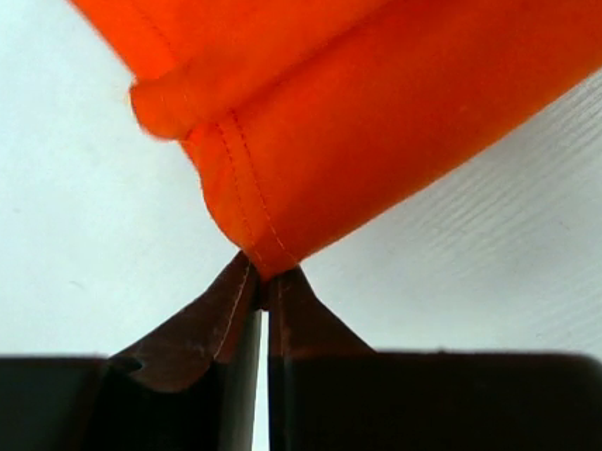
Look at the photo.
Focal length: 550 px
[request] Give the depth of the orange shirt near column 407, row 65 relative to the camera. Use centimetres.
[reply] About 12.4 cm
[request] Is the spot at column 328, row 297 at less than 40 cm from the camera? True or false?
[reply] True
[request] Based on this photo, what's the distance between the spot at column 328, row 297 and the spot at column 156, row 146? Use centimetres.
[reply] About 8.5 cm
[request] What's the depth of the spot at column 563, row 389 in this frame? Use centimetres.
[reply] About 3.3 cm
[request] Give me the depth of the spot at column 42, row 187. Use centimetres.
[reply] About 22.7 cm
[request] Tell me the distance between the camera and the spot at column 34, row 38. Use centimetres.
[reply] About 19.3 cm
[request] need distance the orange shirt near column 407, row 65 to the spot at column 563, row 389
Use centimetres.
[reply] About 10.3 cm
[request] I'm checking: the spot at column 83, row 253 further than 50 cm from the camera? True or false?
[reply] False
